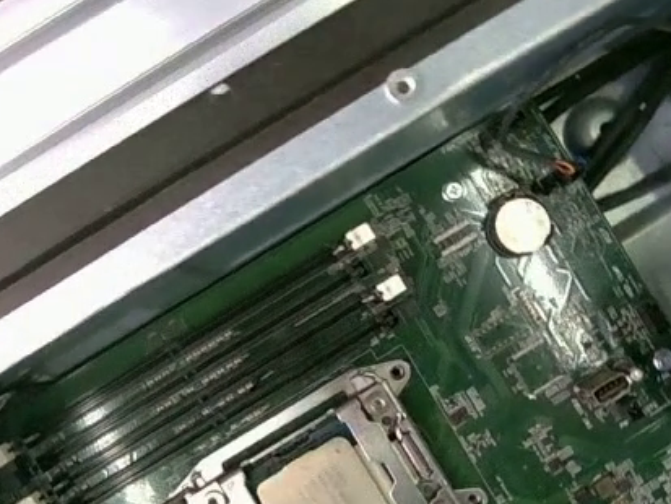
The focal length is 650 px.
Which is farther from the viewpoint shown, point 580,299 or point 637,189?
point 637,189

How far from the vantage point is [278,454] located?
0.230m

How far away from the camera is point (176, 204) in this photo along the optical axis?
0.088 meters

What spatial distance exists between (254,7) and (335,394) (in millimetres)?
159

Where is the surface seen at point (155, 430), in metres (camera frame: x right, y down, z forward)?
(-0.066, 0.065, 0.229)

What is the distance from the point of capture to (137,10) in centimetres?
26.6

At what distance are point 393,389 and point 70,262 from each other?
16.7cm

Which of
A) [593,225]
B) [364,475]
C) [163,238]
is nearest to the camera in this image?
[163,238]

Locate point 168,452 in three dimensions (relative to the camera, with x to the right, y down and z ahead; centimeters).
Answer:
(-6.2, 7.4, 22.9)

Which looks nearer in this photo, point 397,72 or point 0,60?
point 397,72

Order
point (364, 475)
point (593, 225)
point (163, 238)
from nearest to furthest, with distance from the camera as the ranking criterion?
point (163, 238)
point (364, 475)
point (593, 225)

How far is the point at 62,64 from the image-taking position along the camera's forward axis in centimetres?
26.2

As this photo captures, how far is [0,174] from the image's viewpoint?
25.9 cm

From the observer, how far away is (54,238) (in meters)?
0.086

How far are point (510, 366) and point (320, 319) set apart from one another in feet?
0.239

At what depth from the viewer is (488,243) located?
0.799 ft

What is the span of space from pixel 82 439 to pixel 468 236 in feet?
0.528

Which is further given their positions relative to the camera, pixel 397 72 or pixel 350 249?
pixel 350 249

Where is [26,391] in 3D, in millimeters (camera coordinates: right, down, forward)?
(-113, 50, 225)

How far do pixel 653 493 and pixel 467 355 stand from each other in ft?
0.288

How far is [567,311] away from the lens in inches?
9.58

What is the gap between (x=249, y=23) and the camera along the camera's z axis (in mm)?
270
